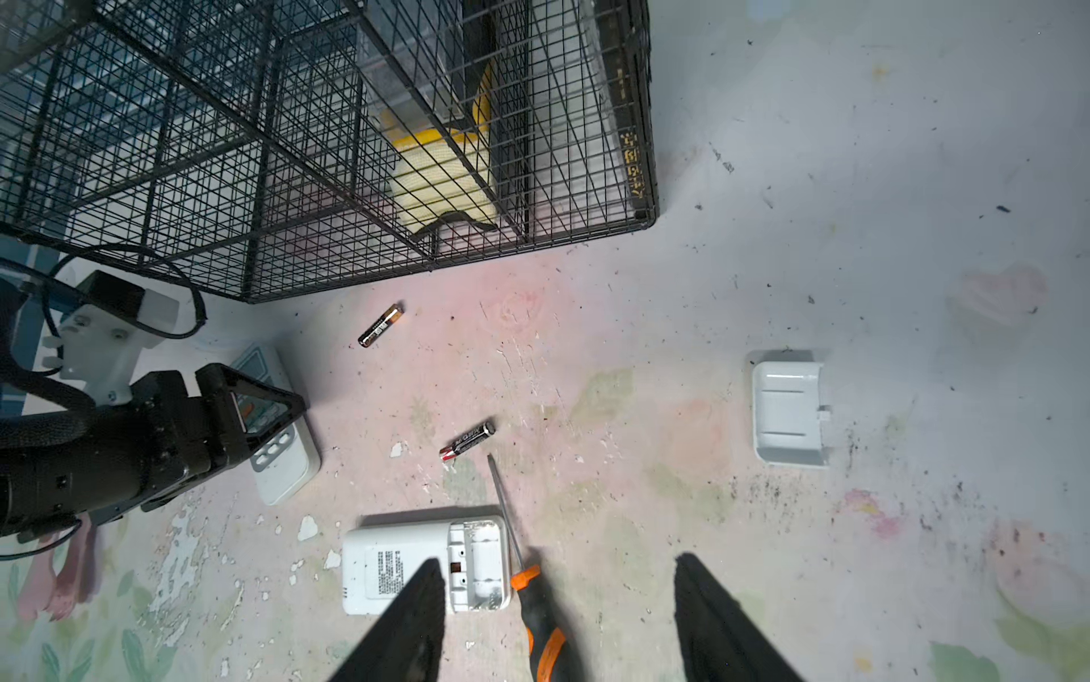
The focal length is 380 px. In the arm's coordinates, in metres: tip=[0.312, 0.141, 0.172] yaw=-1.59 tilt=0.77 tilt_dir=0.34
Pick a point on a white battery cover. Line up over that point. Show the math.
White battery cover: at (791, 414)
Where the gripper would land: (634, 504)
Gap right in the image: about 0.093 m
Gap up in the image: about 0.049 m
Image right, in the arm's axes = (cos(yaw), sin(yaw)) = (cos(-1.59), sin(-1.59)) = (-0.019, -1.000)
Image up, in the arm's axes = (-sin(yaw), cos(yaw)) = (1.000, -0.019)
Move = gap right * image right + gap up * image up = 0.093 * (-0.019, -1.000) + 0.049 * (1.000, -0.019) = (0.047, -0.094) m
New position = tip + move = (0.312, 0.141) + (0.047, -0.094) = (0.359, 0.047) m
Length of the move = sqrt(0.047^2 + (-0.094)^2) = 0.105 m
Lined up to begin with (within 0.02 m)? 0.105 >= 0.02, so no
